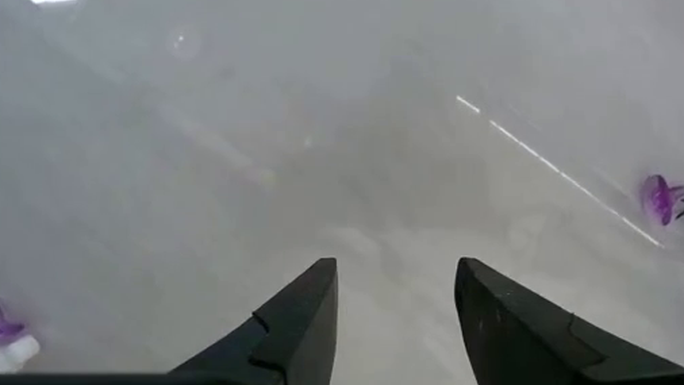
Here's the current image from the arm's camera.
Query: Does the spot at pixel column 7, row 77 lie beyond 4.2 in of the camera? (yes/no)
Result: yes
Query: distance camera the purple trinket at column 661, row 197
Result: 198 mm
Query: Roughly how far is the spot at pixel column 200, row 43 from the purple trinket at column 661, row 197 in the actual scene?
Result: 224 mm
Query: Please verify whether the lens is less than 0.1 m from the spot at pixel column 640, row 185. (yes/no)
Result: no
